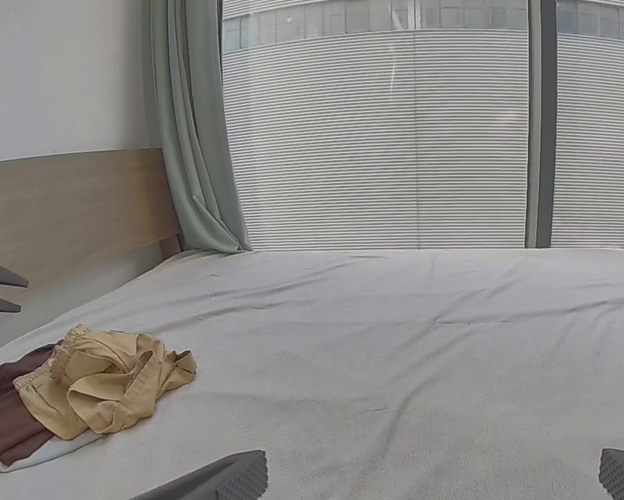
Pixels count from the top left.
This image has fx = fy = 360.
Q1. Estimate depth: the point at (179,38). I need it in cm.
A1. The depth is 145.6 cm.

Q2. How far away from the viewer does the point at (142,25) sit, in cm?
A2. About 152.2 cm from the camera.

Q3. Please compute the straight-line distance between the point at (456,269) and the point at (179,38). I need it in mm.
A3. 1467 mm or so.

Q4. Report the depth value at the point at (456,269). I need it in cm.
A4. Estimated at 109.1 cm.

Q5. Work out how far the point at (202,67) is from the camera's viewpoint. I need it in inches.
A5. About 57.8 in from the camera.

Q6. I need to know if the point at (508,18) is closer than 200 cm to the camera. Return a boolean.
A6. true

